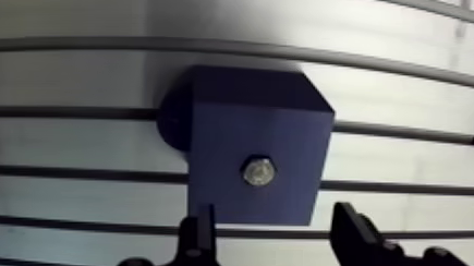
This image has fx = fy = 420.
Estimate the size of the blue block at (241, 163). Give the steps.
Physical size ≈ 9.6 cm
Endpoints: (238, 224), (248, 69)
Apparent size = √((248 − 238)² + (224 − 69)²) = 155 px
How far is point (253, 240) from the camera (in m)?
0.343
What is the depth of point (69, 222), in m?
0.338
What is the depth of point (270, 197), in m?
0.236
